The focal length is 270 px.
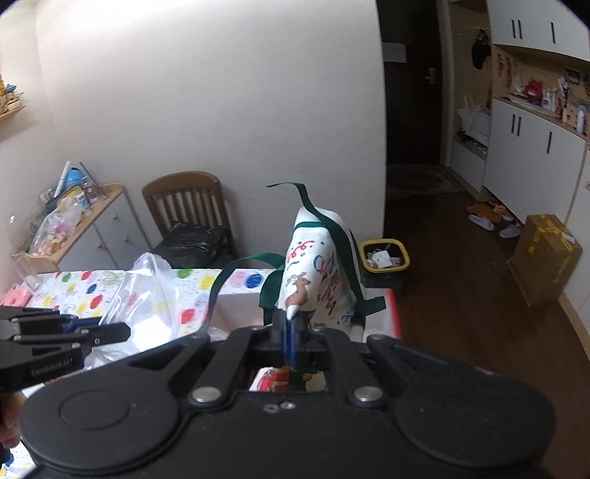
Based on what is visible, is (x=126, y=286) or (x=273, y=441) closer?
(x=273, y=441)

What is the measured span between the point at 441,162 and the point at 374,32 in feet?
7.40

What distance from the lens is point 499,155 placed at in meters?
1.59

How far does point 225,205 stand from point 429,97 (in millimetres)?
2425

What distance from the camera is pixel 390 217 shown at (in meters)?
2.02

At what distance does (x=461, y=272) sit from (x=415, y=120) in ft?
5.74

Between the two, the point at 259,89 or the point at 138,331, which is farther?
the point at 259,89

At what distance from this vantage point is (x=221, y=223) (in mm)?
1260

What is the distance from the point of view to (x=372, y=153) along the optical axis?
111.5 centimetres

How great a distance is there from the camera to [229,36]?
0.81m

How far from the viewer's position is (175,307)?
1.830 feet

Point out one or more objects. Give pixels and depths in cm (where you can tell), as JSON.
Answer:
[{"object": "wooden chair", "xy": [184, 206], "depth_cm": 128.7}, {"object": "plastic bag", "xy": [148, 295], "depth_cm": 59.6}, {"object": "yellow-rimmed bin", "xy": [385, 258], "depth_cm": 129.7}, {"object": "cardboard box", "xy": [546, 258]}]

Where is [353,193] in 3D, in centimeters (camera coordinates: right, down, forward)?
(30.0, -27.1, 124.4)

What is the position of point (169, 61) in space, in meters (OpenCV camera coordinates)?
(-0.498, -0.792, 0.859)

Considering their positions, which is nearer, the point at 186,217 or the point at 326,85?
the point at 326,85

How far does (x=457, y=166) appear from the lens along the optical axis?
7.759ft

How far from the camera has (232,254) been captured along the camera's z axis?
129.9 cm

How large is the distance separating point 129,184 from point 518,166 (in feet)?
8.20
